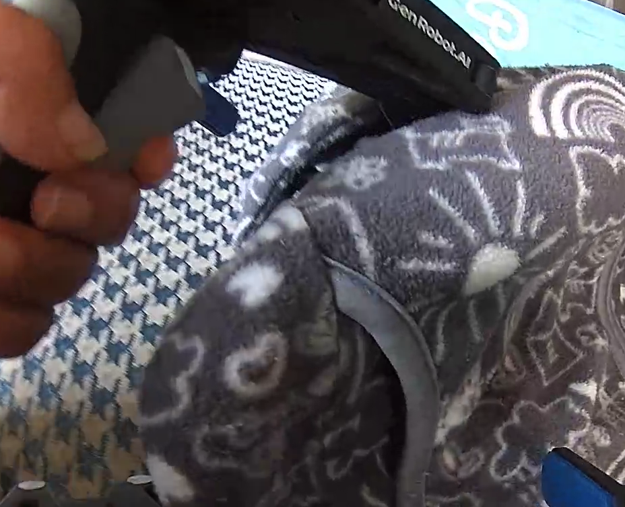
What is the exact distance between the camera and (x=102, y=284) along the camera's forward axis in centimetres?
28.0

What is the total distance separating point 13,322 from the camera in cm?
11.1

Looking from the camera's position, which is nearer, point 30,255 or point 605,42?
point 30,255

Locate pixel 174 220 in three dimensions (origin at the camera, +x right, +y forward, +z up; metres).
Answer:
(-0.097, 0.342, 0.025)

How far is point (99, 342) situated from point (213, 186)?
0.580 ft

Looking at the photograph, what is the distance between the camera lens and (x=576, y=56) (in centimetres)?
45.0

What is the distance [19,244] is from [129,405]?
4.95 inches

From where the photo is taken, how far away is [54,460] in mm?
185

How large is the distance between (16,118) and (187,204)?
27.4cm

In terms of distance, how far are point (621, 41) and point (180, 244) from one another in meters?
0.461

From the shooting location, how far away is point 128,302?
0.265 metres

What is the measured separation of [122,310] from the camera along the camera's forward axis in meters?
0.260

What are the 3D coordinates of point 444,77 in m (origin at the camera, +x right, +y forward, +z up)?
(0.036, 0.137, 0.052)

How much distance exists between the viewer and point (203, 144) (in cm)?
45.2

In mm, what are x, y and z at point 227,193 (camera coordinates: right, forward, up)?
(-65, 376, 46)

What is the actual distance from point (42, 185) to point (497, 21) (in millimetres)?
537

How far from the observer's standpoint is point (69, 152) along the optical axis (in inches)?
4.01

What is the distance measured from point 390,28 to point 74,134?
0.084m

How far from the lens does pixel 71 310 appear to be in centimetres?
26.0
